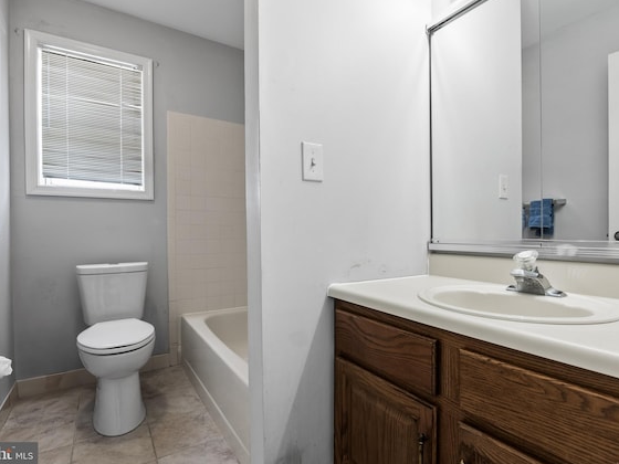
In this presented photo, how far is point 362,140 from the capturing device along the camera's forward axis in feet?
3.84

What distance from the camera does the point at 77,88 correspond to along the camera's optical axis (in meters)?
2.19

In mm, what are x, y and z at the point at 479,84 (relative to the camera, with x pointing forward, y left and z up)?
(1262, -660, 573)

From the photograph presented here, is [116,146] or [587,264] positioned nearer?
[587,264]

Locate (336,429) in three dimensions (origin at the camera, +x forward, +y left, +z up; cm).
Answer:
(109, -9, -65)

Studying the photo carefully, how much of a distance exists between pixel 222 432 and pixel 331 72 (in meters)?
1.72

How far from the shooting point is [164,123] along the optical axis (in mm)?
2424

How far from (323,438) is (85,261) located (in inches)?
75.5

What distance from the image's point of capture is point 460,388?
2.30 ft

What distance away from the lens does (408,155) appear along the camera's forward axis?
4.25ft

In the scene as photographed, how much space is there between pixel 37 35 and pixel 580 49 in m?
2.76

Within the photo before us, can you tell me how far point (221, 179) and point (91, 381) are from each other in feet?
5.42

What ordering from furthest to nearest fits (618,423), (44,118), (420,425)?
(44,118)
(420,425)
(618,423)

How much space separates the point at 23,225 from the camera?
79.0 inches

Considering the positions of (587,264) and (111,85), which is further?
(111,85)

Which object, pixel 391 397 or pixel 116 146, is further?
pixel 116 146

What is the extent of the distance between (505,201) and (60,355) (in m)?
2.64

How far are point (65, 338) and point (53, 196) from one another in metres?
0.91

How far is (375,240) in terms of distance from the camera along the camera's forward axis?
120 centimetres

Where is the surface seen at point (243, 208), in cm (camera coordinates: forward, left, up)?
(272, 54, 20)

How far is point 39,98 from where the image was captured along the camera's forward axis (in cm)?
205

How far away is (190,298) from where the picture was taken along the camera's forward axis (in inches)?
99.0

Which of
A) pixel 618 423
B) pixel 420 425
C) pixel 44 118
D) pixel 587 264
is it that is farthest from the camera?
pixel 44 118
